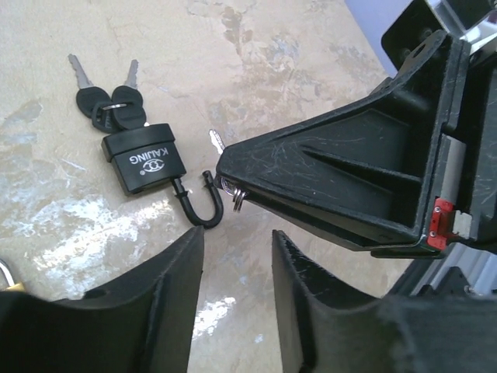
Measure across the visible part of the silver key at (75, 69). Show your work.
Physical span: about 3.2 cm
Edge pixels: (68, 57), (87, 87)
Span in pixels = sqrt((87 - 68)^2 + (87 - 57)^2) = 36 px
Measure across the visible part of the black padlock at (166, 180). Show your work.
Physical span: about 10.7 cm
Edge pixels: (122, 131), (207, 227)
Span in pixels = sqrt((207 - 122)^2 + (227 - 131)^2) = 128 px
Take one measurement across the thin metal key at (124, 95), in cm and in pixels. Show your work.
Physical span: about 2.5 cm
Edge pixels: (112, 98), (139, 93)
Span in pixels = sqrt((139 - 112)^2 + (98 - 93)^2) = 27 px
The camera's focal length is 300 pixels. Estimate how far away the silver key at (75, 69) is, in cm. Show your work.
Distance = focal length * physical span / span in pixels = 300 * 3.2 / 36 = 26.7 cm
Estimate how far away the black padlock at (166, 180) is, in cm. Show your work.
Distance = focal length * physical span / span in pixels = 300 * 10.7 / 128 = 25.1 cm
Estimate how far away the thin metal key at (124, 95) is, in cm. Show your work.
Distance = focal length * physical span / span in pixels = 300 * 2.5 / 27 = 27.8 cm
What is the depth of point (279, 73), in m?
0.397
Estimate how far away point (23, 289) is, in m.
0.195
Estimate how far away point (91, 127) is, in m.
0.255
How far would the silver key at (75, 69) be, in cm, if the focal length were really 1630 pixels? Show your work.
Distance = focal length * physical span / span in pixels = 1630 * 3.2 / 36 = 144.9 cm
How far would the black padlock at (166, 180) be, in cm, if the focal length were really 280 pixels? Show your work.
Distance = focal length * physical span / span in pixels = 280 * 10.7 / 128 = 23.4 cm
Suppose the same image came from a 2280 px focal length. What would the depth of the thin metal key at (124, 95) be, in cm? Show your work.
Distance = focal length * physical span / span in pixels = 2280 * 2.5 / 27 = 211.1 cm
